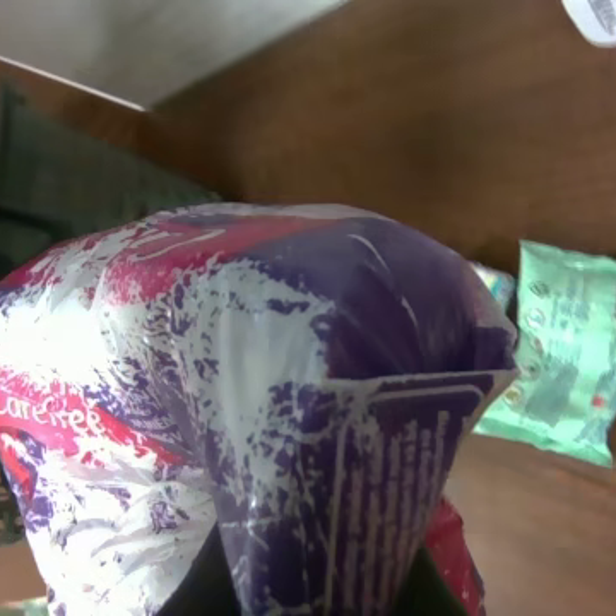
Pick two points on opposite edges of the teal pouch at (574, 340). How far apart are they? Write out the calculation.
Actual size ≈ 11.4 cm
Edges: (546, 449), (596, 257)
Apparent size = sqrt((596 - 546)^2 + (449 - 257)^2) = 198 px
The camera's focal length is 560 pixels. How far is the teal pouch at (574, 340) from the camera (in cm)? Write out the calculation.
Depth = focal length * actual size / apparent size = 560 * 11.4 / 198 = 32.2 cm
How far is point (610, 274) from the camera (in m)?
0.311
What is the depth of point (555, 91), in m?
0.385
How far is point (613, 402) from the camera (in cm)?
30.2
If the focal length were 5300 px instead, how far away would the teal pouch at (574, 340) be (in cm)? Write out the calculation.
Depth = focal length * actual size / apparent size = 5300 * 11.4 / 198 = 305.2 cm
